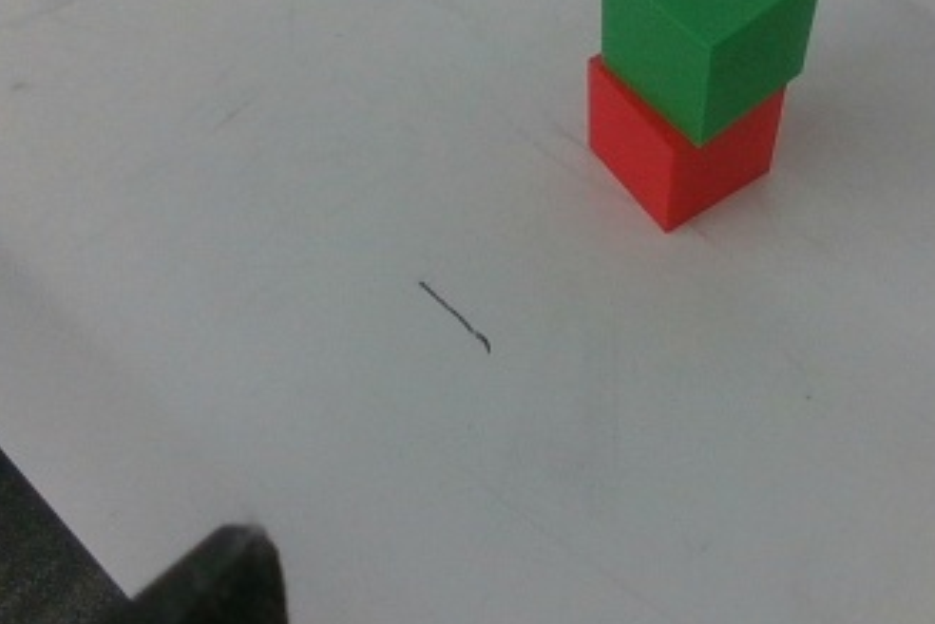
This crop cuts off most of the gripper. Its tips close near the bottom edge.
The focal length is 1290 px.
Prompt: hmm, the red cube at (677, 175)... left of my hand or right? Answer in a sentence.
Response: Relative to the gripper, the red cube at (677, 175) is on the right.

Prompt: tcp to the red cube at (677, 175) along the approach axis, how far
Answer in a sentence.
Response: For the fingertips to be even with the red cube at (677, 175), the arm must advance 33.1 cm.

